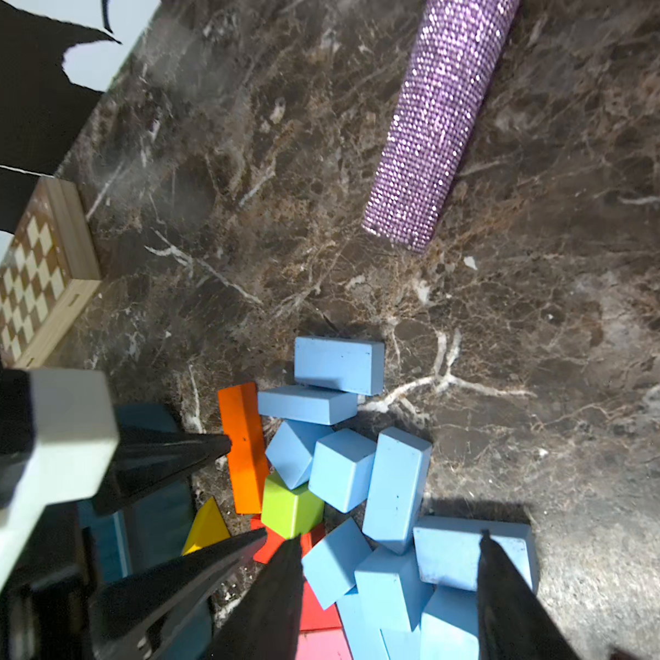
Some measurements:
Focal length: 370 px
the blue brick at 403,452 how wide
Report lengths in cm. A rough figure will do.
Roughly 3 centimeters.
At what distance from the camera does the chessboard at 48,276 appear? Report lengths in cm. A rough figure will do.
Depth: 40 centimeters.
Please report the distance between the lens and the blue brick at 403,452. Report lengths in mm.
Depth: 207 millimeters.
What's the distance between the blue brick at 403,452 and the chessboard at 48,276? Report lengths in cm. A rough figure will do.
Just about 45 centimeters.
